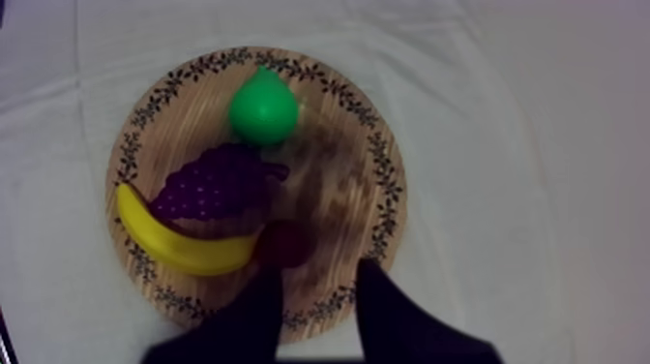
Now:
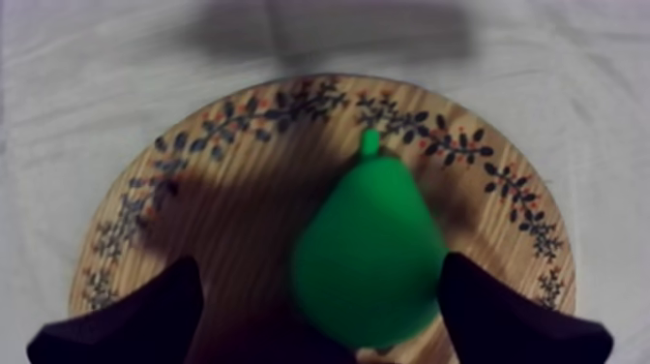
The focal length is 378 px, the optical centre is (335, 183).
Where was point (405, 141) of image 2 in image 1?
[279, 71]
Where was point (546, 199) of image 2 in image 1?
[361, 96]
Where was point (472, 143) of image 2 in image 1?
[312, 70]
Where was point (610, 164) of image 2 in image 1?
[407, 82]
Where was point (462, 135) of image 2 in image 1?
[307, 67]
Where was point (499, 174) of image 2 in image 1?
[329, 84]
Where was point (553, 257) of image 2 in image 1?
[374, 125]
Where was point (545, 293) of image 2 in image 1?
[372, 146]
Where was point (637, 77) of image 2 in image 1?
[425, 38]
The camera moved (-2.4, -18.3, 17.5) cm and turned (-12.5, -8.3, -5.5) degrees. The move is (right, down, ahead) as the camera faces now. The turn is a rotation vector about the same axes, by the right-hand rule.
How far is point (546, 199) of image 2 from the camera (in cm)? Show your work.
Same point in image 1: (361, 96)
Lens distortion: too large to triangulate
Estimated depth ≈ 18.9 cm
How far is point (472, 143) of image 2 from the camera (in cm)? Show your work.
Same point in image 1: (312, 70)
Lens distortion: too large to triangulate
Estimated depth ≈ 18.2 cm
